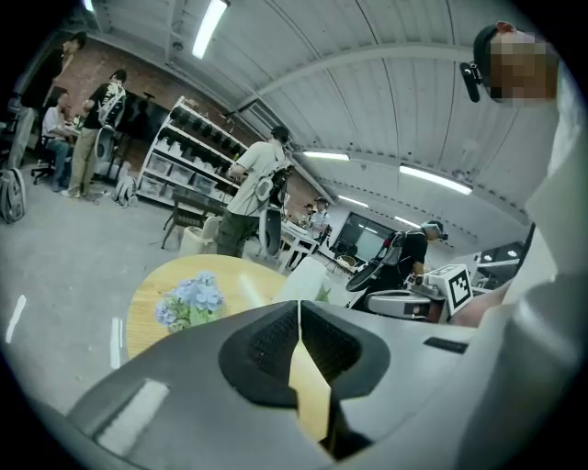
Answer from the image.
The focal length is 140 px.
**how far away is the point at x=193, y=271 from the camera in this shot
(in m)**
0.34

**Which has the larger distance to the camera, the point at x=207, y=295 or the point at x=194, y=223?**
point at x=194, y=223

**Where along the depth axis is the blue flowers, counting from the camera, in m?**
0.18

